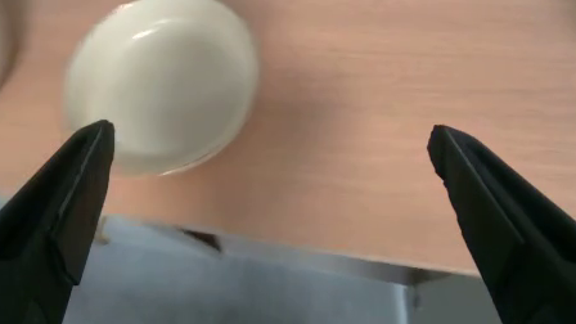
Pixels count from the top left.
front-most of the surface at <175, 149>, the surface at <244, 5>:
The surface at <175, 149>
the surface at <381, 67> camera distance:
29.6 cm
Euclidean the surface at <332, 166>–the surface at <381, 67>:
8.1 cm
